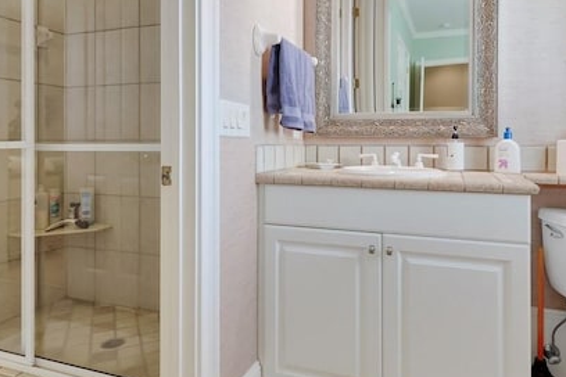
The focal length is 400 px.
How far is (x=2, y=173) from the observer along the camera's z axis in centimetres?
180

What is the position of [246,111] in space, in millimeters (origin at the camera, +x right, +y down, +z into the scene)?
(-126, -270, 1389)

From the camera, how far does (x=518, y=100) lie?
166 centimetres

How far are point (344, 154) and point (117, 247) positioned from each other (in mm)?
1233

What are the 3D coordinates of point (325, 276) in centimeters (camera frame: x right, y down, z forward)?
(15, 30, 140)

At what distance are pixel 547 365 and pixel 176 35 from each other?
1.82 metres

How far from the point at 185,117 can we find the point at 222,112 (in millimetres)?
147

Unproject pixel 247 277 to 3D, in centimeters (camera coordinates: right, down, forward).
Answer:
(-12, 31, 144)

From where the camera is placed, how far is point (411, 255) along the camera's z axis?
1303 millimetres

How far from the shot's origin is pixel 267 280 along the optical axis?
1.49m

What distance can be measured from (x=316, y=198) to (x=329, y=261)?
0.71 ft

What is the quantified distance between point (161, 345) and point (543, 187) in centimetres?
153

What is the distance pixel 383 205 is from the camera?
1322 mm

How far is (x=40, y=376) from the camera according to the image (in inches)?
60.8

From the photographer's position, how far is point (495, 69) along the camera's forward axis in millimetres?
1656

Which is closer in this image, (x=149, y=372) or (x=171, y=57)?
(x=171, y=57)

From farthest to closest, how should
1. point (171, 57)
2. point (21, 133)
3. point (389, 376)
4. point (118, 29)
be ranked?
point (118, 29), point (21, 133), point (389, 376), point (171, 57)

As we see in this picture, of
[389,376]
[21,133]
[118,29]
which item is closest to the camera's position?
[389,376]

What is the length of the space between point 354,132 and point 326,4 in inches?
25.1

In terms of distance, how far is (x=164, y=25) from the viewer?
1.12 metres

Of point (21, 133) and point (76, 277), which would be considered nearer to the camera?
point (21, 133)

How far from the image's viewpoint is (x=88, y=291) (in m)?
2.10

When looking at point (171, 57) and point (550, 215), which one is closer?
point (171, 57)
